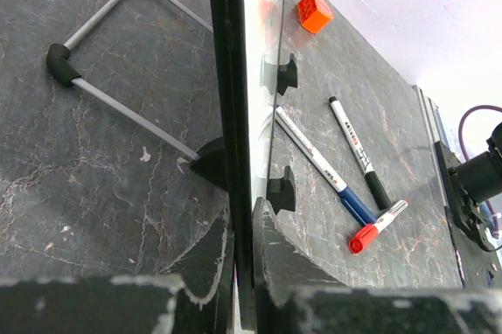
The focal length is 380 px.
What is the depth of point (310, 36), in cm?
52.0
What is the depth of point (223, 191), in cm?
24.5
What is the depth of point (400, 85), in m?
0.721
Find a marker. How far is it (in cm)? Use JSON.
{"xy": [381, 198], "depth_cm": 38.0}
